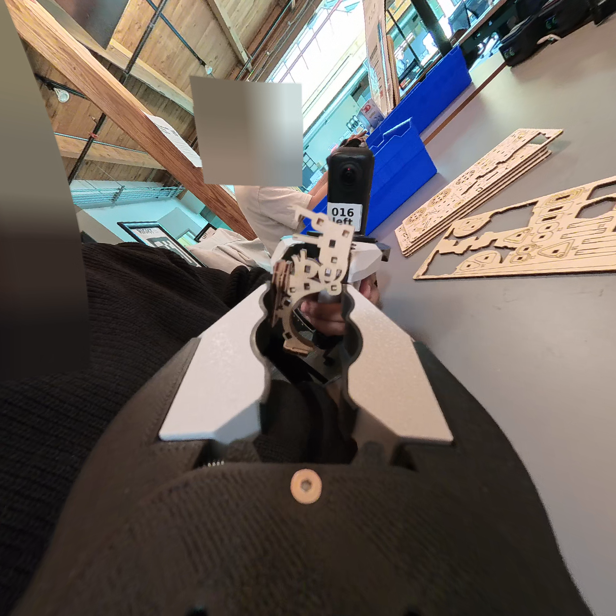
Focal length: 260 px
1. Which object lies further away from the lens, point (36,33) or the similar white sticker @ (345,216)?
Point (36,33).
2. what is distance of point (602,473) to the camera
10.0 centimeters.
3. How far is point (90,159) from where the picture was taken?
345.4 centimeters.
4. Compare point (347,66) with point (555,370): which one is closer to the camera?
Point (555,370).
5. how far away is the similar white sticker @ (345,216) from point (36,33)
244.0 centimeters.
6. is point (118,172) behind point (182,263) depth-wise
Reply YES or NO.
YES.
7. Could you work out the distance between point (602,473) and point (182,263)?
45.1 centimeters.
